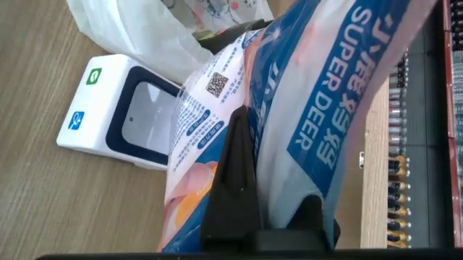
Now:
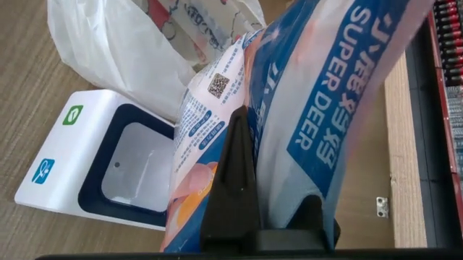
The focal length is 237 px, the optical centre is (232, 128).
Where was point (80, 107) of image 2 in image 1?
[99, 69]
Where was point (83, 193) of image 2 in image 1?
[109, 137]
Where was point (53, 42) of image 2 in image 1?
[70, 13]
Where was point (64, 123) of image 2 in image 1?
[87, 83]
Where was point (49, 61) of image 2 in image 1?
[69, 30]
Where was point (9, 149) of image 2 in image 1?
[47, 105]
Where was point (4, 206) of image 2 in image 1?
[49, 149]
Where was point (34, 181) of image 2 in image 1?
[70, 128]
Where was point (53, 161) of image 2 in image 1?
[83, 113]
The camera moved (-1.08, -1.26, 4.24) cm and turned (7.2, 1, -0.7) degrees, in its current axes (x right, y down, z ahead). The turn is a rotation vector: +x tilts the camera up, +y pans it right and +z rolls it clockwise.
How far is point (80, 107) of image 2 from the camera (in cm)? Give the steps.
Same point in image 1: (99, 69)
Lens distortion: small
With the camera's turn undone = (99, 69) rotated by (-7.2, -1, 0.7) degrees = (97, 98)
Parallax in x = 97 − 80 = 17 px
Pixels from centre = 97 − 232 = -135 px
Depth = (focal length × move right − pixels from centre × move ahead) / parallax = (237 × (-1.08) − (-135) × 4.24) / 17 = (-255.96 − (-572.4)) / 17 = 316.44 / 17 = 18.6 cm
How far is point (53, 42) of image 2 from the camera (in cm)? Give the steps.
Same point in image 1: (70, 13)
Lens distortion: small
With the camera's turn undone = (70, 13) rotated by (-7.2, -1, 0.7) degrees = (74, 45)
Parallax in x = 74 − 53 = 21 px
Pixels from centre = 74 − 232 = -158 px
Depth = (focal length × move right − pixels from centre × move ahead) / parallax = (237 × (-1.08) − (-158) × 4.24) / 21 = (-255.96 − (-669.92)) / 21 = 413.96 / 21 = 19.7 cm
